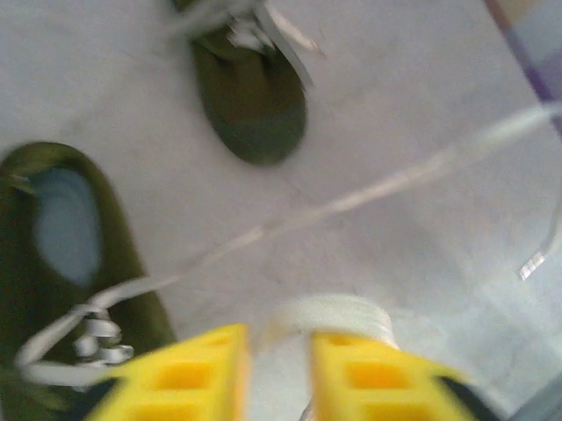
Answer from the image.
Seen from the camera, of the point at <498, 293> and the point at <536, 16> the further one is the point at <536, 16>.
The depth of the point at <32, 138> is 10.5 inches.
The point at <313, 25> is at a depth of 16.5 inches.
